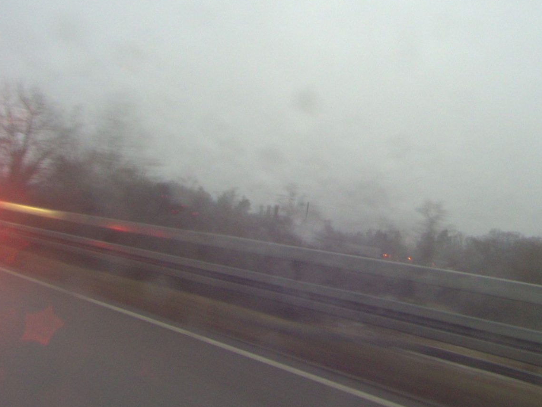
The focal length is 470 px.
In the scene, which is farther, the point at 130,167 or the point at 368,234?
the point at 130,167

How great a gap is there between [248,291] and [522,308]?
3.37 m

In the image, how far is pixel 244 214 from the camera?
11159 millimetres

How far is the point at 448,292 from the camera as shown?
4806mm

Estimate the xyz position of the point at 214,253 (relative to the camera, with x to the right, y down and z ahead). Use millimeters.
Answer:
(-1333, 1181, 11521)

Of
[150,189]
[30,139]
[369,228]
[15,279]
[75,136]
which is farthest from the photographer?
[30,139]

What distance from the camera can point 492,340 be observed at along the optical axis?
50142mm

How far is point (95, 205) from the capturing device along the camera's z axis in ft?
50.2

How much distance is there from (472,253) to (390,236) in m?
7.37

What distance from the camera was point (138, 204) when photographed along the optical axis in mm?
14279

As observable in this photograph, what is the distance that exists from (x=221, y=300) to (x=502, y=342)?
48866 mm

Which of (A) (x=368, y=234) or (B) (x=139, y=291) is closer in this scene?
(B) (x=139, y=291)

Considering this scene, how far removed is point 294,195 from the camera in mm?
10680

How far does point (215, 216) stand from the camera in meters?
12.4

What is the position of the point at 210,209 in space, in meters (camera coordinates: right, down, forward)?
(-1.59, 0.17, 12.71)

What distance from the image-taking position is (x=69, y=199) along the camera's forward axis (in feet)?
55.0

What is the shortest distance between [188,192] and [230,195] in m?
3.07

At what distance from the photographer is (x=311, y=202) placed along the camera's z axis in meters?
10.2

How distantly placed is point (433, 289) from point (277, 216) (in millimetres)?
5862

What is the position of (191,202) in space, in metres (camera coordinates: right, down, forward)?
(-2.46, -0.03, 15.03)

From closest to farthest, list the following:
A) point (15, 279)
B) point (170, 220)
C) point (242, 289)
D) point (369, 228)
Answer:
point (242, 289) < point (15, 279) < point (369, 228) < point (170, 220)

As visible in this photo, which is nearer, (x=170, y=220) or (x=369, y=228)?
(x=369, y=228)

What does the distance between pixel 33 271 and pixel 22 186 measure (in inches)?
531
